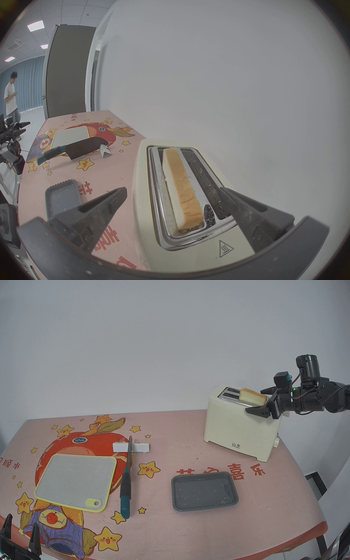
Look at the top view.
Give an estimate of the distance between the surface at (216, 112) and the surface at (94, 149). ~44 cm
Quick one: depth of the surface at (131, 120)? ~55 cm
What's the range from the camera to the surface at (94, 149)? ~30 cm
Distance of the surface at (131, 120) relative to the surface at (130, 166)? ~35 cm
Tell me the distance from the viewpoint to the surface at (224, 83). ~23 cm
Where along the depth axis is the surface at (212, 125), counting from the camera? ~27 cm
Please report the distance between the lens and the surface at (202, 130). ~30 cm
